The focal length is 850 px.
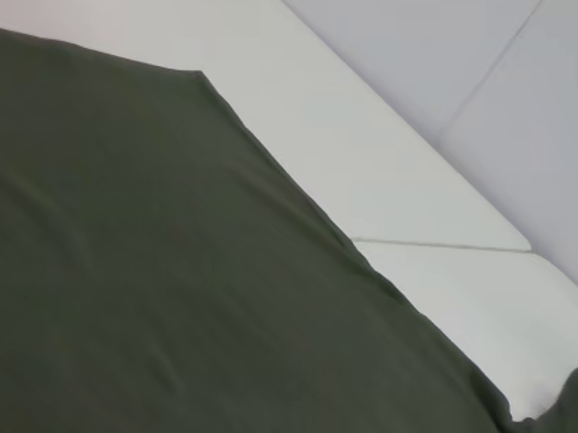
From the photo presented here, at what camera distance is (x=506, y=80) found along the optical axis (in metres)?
0.988

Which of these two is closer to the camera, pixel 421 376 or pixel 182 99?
pixel 421 376

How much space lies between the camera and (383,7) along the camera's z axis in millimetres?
1102

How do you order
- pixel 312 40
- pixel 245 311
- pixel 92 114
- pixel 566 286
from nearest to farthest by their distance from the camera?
pixel 245 311
pixel 92 114
pixel 566 286
pixel 312 40

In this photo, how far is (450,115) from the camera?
1.041 m

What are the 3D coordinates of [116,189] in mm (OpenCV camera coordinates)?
(-103, -16, 522)

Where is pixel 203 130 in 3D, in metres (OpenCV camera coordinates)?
(-0.066, -0.066, 0.666)

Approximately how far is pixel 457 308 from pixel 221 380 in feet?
1.022

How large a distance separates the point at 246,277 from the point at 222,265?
1.7cm

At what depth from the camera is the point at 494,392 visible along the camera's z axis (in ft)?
1.852

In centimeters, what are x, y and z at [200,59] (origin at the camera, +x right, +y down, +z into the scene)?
(-8.2, -14.5, 80.9)

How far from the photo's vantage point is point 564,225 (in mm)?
946

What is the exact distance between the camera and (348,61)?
3.746 ft

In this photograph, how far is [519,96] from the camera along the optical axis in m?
0.978

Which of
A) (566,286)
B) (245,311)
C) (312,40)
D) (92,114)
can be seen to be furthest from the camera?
(312,40)

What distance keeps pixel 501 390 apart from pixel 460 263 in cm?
18.9

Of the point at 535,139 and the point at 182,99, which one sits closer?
the point at 182,99

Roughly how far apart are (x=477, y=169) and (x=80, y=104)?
0.566 meters

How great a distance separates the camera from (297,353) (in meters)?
0.482

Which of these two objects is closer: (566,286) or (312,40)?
(566,286)

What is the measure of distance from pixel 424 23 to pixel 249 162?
48.5cm

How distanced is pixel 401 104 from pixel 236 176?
503 mm

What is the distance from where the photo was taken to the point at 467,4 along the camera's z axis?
40.11 inches
